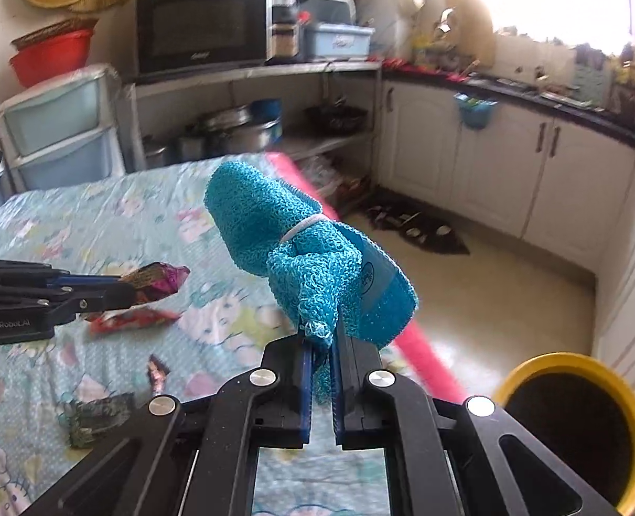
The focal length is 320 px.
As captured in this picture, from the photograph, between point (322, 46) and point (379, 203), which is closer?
point (322, 46)

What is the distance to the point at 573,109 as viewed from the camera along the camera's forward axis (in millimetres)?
881

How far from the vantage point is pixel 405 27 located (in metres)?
1.48

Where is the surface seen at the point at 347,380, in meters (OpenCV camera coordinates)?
(0.008, 0.033, 0.082)

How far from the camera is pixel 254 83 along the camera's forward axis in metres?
1.33

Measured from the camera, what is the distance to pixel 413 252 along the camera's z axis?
139.7 centimetres

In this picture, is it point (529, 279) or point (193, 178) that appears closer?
point (193, 178)

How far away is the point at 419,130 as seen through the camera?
1.40m

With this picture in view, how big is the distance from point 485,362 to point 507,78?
151.7 centimetres

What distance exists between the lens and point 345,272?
12.4 centimetres

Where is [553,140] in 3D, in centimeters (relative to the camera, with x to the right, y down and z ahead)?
(95.0, -45.1, 97.1)

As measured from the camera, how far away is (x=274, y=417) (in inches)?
2.82

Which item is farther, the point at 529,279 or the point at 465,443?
the point at 529,279

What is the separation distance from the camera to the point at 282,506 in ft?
0.61

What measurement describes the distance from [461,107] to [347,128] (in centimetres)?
54.7

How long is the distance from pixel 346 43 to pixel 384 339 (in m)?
1.46

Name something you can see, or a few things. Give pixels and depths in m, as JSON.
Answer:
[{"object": "microwave", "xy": [203, 27], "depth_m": 0.684}, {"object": "dark wrapper", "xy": [98, 420], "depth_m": 0.206}, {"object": "small wrapper", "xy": [158, 373], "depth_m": 0.252}, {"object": "cloth", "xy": [314, 268], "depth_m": 0.119}]

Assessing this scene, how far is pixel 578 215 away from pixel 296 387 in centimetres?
146.6
